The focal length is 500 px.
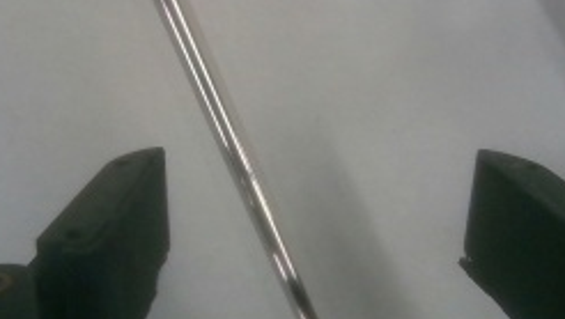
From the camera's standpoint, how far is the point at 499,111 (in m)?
0.16

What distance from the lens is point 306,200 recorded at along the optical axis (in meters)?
0.15

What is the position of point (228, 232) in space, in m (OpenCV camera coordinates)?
(-0.016, 0.022, 0.149)

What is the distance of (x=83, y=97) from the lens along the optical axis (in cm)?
15.3

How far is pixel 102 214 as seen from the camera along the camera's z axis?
0.07 m

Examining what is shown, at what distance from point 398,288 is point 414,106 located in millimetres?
55

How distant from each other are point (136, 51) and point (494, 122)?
0.11m

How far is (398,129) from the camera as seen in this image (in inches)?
6.11

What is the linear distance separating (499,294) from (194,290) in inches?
3.39

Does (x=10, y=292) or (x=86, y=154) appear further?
(x=86, y=154)

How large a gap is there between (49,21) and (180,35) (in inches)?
1.65

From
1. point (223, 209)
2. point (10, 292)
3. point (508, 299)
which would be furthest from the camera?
point (223, 209)

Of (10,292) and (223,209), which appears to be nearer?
(10,292)

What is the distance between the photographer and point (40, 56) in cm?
15.4

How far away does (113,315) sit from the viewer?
71 millimetres

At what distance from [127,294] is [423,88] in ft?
0.37

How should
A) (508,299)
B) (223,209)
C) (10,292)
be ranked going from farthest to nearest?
(223,209) > (508,299) > (10,292)

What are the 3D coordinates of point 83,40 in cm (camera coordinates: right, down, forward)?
(-6.3, -3.8, 15.5)

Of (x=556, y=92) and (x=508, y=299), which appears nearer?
(x=508, y=299)

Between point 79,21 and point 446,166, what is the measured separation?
0.12 m

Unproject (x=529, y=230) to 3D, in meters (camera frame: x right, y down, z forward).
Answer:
(0.040, 0.011, 0.082)

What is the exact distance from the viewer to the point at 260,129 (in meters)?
0.15

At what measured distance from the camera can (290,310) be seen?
14.7cm
